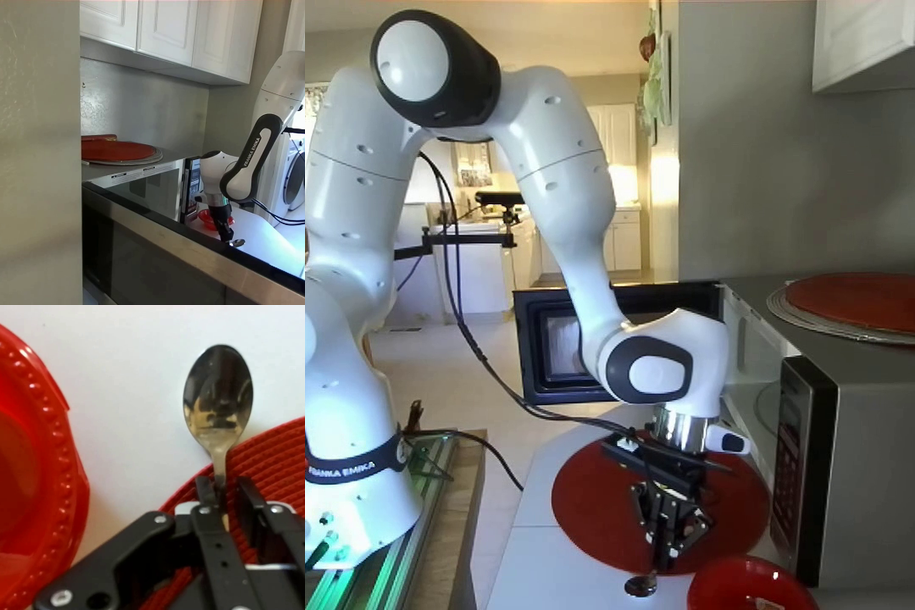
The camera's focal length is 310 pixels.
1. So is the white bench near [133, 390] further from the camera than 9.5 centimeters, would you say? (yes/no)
yes
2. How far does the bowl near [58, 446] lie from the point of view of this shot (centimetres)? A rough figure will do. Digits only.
13
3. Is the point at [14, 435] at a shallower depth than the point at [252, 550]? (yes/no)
no
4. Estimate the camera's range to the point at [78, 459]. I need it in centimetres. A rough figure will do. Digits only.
13
